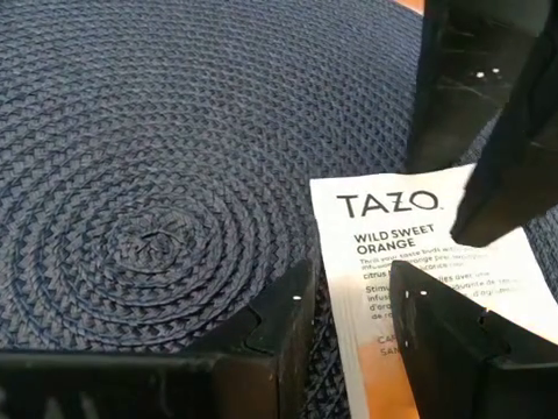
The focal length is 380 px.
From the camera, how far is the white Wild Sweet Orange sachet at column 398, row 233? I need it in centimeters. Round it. 12 cm.
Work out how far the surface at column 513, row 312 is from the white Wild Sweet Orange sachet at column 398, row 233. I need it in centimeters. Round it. roughly 4 cm
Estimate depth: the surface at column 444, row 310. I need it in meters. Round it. 0.07 m or so.
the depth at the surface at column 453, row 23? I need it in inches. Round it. Maybe 4 in.
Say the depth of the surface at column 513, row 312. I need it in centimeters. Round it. Around 11 cm.
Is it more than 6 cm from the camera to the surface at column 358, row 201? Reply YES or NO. YES
